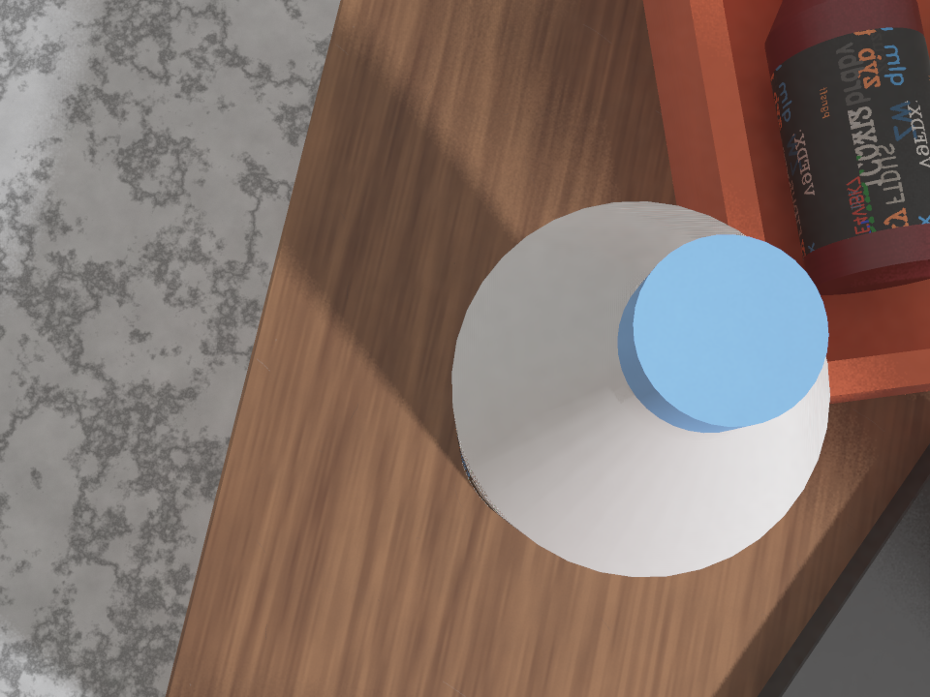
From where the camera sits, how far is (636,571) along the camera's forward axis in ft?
0.721

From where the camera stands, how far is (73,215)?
1.097 m

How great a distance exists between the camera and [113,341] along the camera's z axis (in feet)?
3.532

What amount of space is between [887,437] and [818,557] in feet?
0.214

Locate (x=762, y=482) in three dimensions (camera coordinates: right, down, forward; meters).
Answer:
(0.061, 0.027, 0.200)

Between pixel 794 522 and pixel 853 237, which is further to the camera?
pixel 794 522

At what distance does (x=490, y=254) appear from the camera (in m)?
0.471

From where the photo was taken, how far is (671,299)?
0.152m

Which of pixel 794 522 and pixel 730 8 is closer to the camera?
pixel 794 522

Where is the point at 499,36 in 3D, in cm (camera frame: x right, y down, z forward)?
(1.7, -15.5, 48.7)

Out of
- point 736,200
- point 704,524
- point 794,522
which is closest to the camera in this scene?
point 704,524

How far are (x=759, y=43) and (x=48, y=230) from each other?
33.94 inches

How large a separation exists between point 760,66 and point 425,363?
0.721ft

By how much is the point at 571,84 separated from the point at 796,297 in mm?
354

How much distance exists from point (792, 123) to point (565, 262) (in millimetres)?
272

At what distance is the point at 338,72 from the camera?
485 millimetres

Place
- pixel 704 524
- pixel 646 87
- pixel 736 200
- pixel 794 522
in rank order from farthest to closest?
pixel 646 87 > pixel 794 522 > pixel 736 200 > pixel 704 524

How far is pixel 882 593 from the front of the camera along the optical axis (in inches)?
16.78

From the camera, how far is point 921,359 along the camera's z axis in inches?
15.29

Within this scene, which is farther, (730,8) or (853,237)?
(730,8)

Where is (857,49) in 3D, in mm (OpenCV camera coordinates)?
(165, -126, 414)

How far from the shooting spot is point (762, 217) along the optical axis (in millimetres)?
471

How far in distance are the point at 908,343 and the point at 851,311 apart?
30 millimetres
